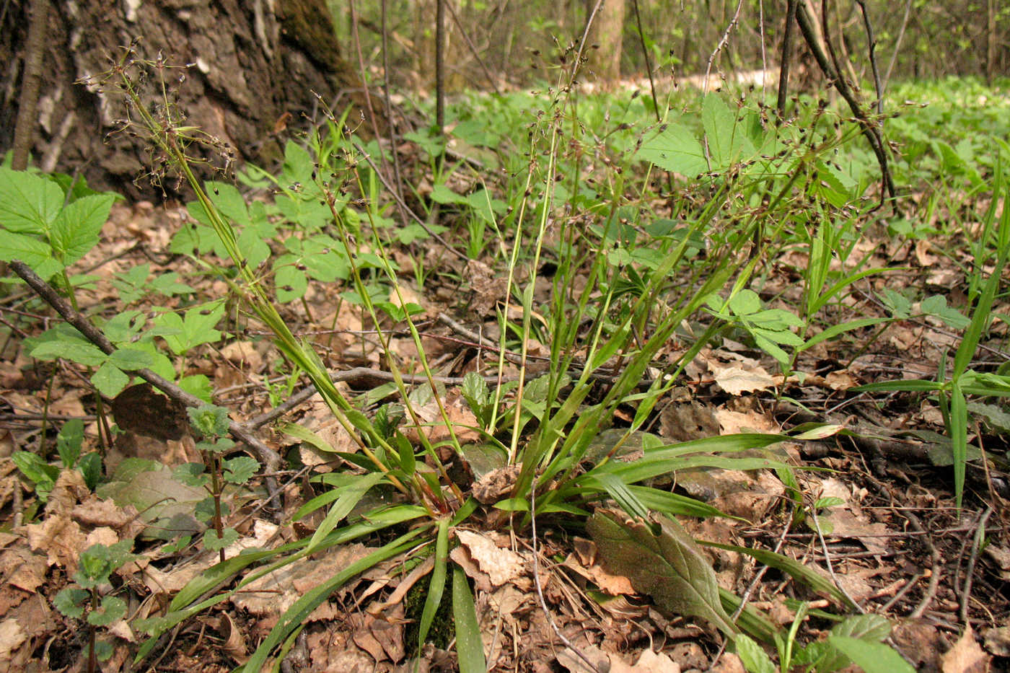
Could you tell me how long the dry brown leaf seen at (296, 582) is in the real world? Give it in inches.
3.0 inches
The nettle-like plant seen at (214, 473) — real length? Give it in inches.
3.1 inches
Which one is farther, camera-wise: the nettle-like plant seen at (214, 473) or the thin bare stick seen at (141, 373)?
the thin bare stick
